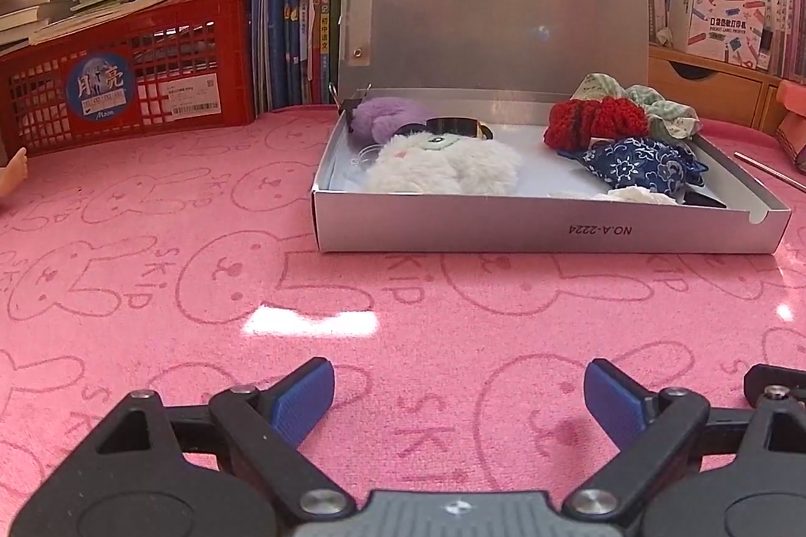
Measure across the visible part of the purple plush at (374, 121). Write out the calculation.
True size: about 5.2 cm
Edge pixels: (352, 133), (412, 101)
Size in pixels = sqrt((412 - 352)^2 + (133 - 101)^2) = 68 px
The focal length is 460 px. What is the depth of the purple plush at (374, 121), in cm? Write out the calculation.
Distance from the camera = focal length * true size / size in pixels = 460 * 5.2 / 68 = 35.2 cm
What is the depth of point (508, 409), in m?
0.16
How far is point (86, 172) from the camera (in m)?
0.32
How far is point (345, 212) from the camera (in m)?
0.22
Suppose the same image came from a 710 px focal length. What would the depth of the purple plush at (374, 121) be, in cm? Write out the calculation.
Distance from the camera = focal length * true size / size in pixels = 710 * 5.2 / 68 = 54.3 cm
